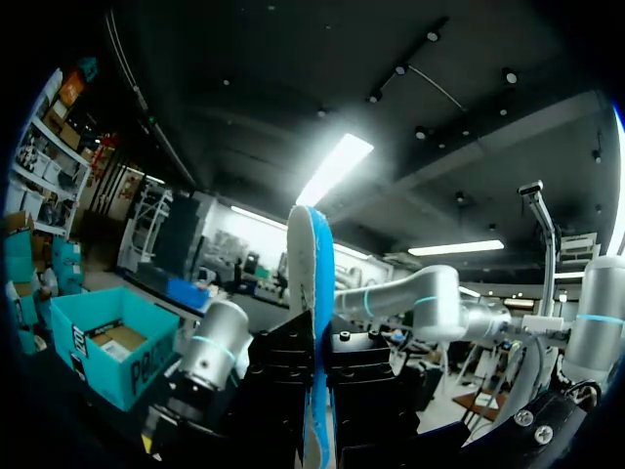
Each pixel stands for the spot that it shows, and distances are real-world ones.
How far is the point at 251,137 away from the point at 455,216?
12.143 ft

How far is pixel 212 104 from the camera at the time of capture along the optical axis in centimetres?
223.2

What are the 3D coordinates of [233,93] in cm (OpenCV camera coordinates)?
(-109.8, -190.7, 201.7)

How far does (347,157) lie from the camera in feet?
6.272

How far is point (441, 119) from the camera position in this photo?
1584mm

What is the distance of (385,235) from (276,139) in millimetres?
3276

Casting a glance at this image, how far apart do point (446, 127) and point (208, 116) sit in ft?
10.846

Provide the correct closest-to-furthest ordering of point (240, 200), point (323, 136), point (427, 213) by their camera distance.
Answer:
point (323, 136)
point (427, 213)
point (240, 200)

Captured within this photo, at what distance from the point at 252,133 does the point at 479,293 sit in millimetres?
7054

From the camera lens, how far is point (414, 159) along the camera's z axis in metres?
2.253

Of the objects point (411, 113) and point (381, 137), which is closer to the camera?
point (411, 113)

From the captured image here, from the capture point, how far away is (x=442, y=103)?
54.56 inches

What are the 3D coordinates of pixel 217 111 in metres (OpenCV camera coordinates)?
(-1.514, -1.919, 2.383)

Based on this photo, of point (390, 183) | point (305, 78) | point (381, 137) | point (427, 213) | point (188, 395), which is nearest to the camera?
point (188, 395)

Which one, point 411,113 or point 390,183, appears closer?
point 411,113

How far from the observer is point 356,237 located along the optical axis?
4891mm

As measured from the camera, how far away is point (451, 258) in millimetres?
4532

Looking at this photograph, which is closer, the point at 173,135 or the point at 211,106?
the point at 211,106

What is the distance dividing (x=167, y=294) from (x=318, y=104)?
2406 mm

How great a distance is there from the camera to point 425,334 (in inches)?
15.27

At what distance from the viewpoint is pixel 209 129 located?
9.157 ft

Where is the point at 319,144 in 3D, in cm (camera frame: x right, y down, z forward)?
(2.2, -132.7, 264.7)

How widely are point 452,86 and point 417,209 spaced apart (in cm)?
239.9
